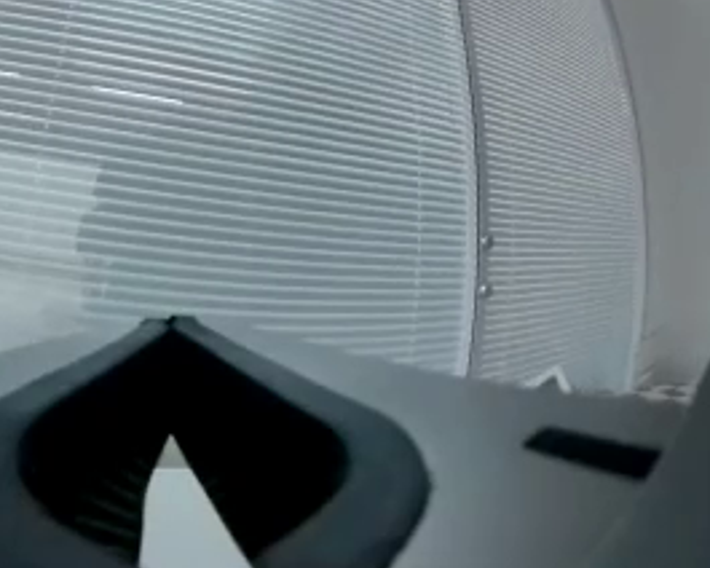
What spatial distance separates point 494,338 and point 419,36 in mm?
677

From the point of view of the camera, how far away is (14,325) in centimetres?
44.8

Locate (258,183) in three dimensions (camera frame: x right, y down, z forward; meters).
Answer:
(-0.147, -0.156, 0.632)

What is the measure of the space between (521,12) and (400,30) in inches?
20.57

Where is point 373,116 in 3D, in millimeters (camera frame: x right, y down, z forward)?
(50, -306, 756)

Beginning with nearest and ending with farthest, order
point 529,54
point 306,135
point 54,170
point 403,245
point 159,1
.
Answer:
1. point 54,170
2. point 159,1
3. point 306,135
4. point 403,245
5. point 529,54

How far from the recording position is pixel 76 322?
0.499m

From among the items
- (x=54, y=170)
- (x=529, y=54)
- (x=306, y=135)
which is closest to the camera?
(x=54, y=170)

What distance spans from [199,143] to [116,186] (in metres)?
0.148

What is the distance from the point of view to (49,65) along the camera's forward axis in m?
0.404

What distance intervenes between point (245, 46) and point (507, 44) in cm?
75.9

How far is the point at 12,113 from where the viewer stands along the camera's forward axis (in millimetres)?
387

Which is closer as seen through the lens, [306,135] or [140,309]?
[140,309]

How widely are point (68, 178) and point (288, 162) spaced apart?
35.9cm

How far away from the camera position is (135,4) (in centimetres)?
46.2

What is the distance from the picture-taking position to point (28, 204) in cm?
42.8

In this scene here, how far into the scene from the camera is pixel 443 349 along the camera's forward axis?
91.6cm

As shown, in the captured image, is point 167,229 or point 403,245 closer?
point 167,229

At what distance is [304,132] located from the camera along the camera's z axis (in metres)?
0.670

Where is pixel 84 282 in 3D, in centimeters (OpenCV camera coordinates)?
(-36.6, 2.2, 49.7)

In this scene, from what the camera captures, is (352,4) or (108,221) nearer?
(108,221)

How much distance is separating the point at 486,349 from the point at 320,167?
565mm

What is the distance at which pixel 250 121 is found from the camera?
2.001ft
